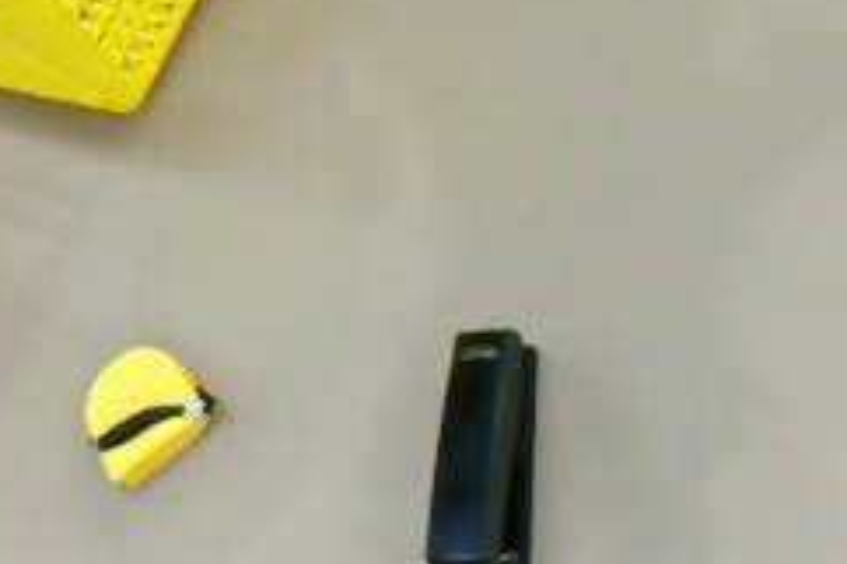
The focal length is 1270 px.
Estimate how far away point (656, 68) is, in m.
0.621
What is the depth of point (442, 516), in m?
0.522
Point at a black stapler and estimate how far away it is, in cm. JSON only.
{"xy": [481, 481], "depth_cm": 52.3}
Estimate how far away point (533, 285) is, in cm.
59.7
